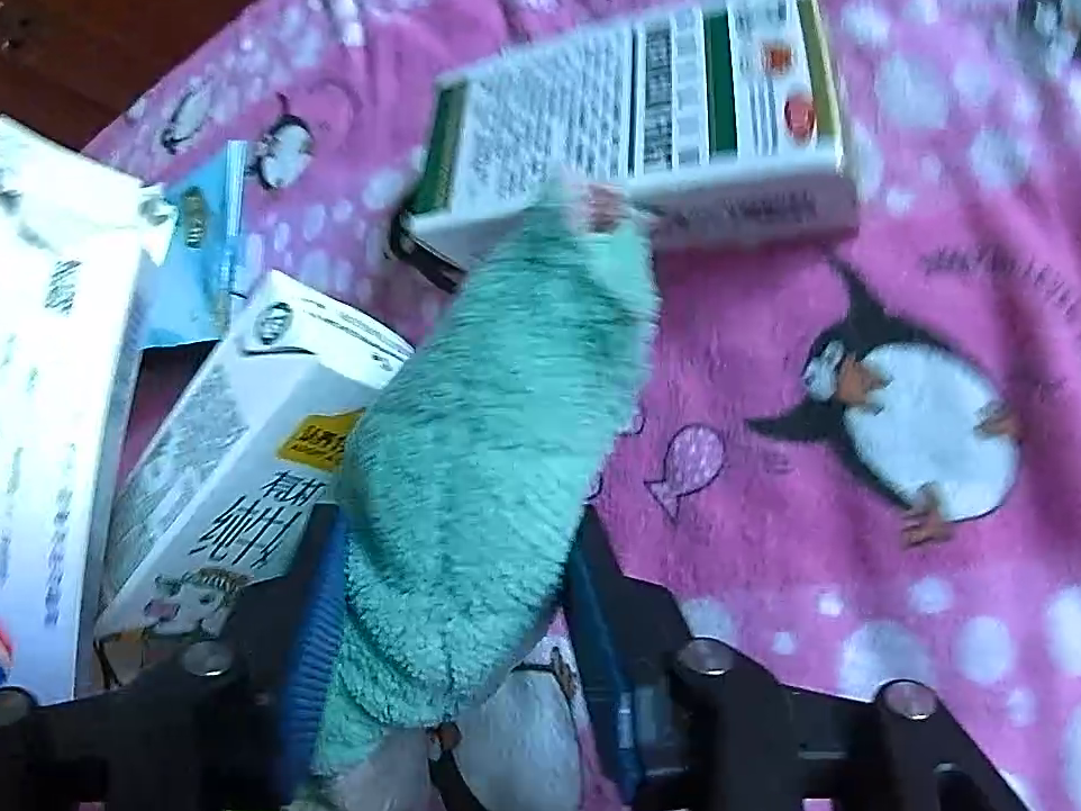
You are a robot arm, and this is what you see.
What's the teal fuzzy cloth at (491,442)'s width in centimetres? Tell me briefly.
About 4.1 centimeters, judging by the image.

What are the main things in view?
Fuzzy teal item, cartons, blue packet, penguin-print blanket, gripper jaws

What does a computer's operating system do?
It manages the computer's hardware and lets other programs run on it.

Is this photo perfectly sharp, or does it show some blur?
It shows some blur, and the pale packaging on the left is overexposed.

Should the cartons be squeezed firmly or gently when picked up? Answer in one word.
Gently

